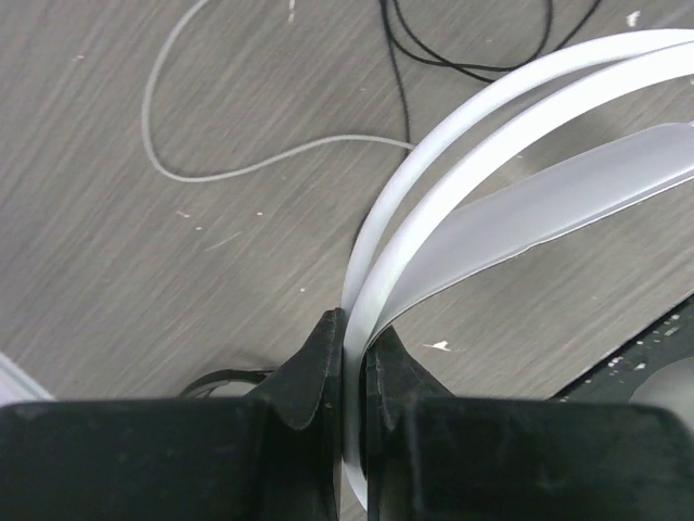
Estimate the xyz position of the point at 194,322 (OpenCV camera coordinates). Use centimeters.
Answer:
(-13.8, 5.7, 42.8)

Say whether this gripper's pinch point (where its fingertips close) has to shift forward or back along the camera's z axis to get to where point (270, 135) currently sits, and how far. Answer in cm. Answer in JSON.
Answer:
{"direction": "forward", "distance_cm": 22.4}

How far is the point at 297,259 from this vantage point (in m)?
0.398

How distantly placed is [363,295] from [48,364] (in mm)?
473

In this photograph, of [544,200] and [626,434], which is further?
[544,200]

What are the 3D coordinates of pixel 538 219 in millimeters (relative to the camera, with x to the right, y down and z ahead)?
(44, -9, 105)

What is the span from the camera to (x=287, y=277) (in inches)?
15.89

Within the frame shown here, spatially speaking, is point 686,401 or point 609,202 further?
point 686,401

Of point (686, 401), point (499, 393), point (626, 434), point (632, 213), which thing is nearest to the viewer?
point (626, 434)

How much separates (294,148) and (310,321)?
148 mm

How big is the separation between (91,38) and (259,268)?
0.734 ft

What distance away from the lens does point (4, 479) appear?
30 mm

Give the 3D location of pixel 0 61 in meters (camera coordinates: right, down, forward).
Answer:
(-0.282, -0.162, 0.388)

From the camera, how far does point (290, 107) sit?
366 millimetres

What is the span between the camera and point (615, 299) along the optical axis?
370 millimetres

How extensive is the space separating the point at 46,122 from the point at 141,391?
255 millimetres

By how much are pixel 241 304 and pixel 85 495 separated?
0.395m

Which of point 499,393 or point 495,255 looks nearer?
point 495,255

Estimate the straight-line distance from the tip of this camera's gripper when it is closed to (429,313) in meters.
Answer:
0.256

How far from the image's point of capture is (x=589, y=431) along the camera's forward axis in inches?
1.24

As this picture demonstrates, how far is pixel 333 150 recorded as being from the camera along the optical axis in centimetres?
37.0

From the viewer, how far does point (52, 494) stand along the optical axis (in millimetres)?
30

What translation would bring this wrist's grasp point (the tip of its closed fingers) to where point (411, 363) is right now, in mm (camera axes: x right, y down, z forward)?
(11, 3, -52)

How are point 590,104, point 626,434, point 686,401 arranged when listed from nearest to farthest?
point 626,434 < point 590,104 < point 686,401

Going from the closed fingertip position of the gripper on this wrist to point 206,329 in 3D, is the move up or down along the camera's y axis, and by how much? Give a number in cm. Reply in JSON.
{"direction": "down", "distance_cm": 4.4}

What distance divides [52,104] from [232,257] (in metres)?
0.193

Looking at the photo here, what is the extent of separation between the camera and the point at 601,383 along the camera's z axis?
1.273 feet
